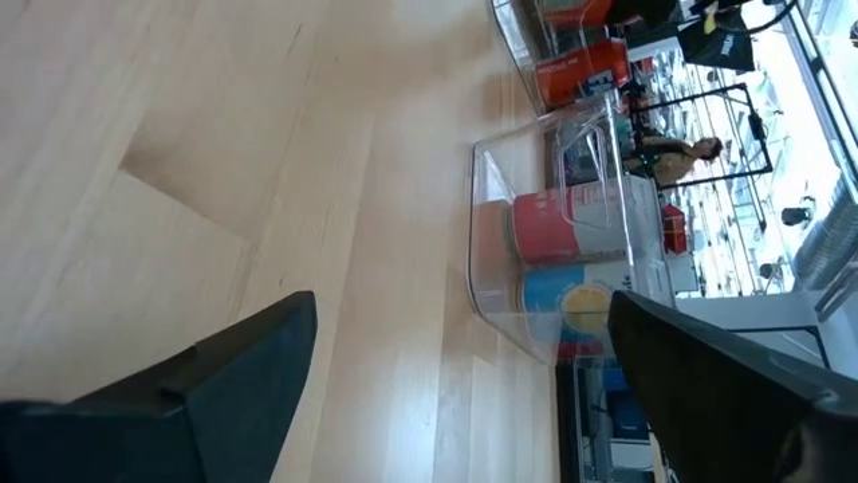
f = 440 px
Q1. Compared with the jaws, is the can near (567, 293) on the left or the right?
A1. right

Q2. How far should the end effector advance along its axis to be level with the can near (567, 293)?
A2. 9.0 in

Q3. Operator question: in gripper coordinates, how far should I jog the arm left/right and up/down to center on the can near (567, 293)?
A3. right: 4.3 in, down: 4.3 in

